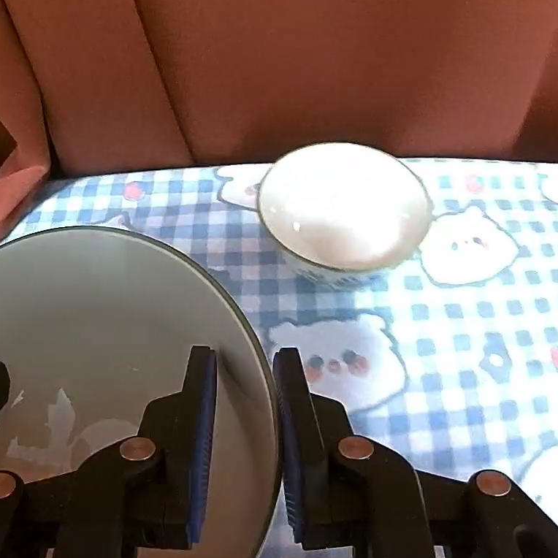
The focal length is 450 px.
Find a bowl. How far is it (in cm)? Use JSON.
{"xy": [345, 211], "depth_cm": 35.5}
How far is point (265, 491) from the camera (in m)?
0.091
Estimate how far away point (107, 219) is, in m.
0.412
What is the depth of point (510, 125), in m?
0.385
